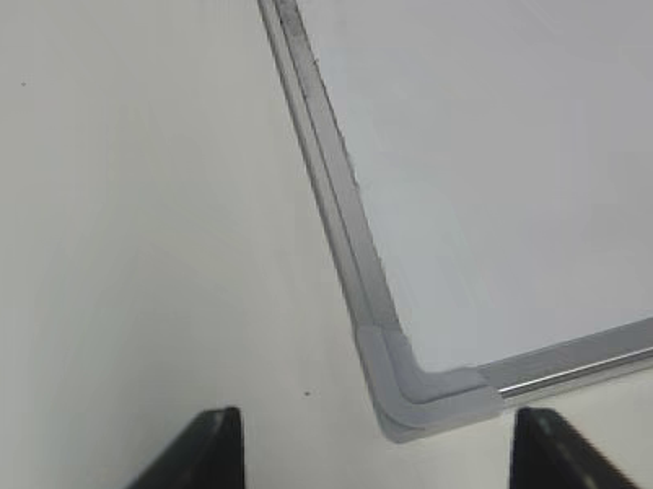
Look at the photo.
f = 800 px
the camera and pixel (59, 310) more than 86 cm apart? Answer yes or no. no
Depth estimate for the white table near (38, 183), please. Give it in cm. Approximately 39.5 cm.
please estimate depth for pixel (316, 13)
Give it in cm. It's 42.0 cm away.
